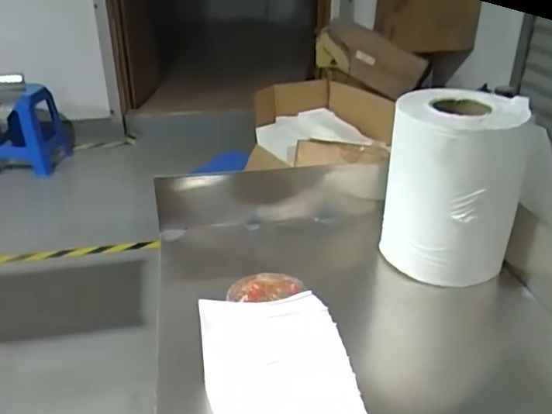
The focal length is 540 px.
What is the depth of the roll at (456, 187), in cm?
76.0
